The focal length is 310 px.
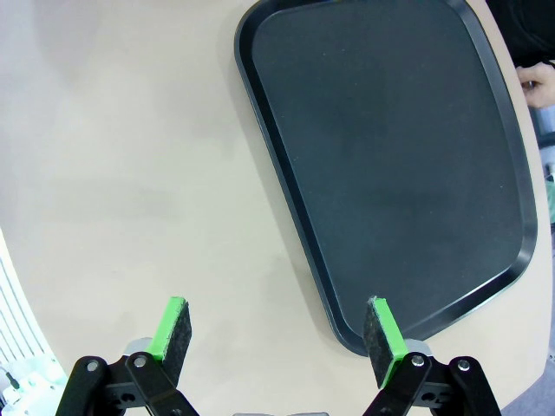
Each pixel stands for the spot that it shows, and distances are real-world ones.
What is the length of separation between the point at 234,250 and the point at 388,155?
0.155 meters

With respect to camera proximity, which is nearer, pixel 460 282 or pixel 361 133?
pixel 361 133

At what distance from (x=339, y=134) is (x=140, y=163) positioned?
0.168 meters

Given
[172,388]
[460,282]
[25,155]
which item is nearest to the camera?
[172,388]

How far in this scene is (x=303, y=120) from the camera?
24.7 cm

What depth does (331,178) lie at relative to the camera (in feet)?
0.834

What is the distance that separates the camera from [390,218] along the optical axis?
0.263 metres

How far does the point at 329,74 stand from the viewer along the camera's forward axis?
24.6cm

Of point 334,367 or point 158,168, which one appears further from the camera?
point 334,367

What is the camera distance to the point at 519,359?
0.309 m

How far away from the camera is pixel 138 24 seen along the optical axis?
227 millimetres

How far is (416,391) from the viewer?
2.93 inches

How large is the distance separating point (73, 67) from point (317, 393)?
1.301 ft

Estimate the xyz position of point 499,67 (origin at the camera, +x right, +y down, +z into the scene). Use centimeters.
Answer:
(23.7, -16.0, 25.0)

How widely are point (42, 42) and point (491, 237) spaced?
509 millimetres

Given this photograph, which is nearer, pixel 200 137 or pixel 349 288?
pixel 200 137

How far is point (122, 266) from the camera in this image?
0.813 ft

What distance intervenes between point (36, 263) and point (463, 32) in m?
0.498

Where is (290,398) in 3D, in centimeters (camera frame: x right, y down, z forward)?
(1.2, 18.2, 27.5)

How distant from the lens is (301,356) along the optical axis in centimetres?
27.1

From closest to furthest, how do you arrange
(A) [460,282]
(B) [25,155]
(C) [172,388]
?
(C) [172,388] → (B) [25,155] → (A) [460,282]

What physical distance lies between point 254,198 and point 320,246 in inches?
2.67

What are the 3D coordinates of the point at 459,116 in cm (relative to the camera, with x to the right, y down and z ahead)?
(17.6, -9.7, 26.1)
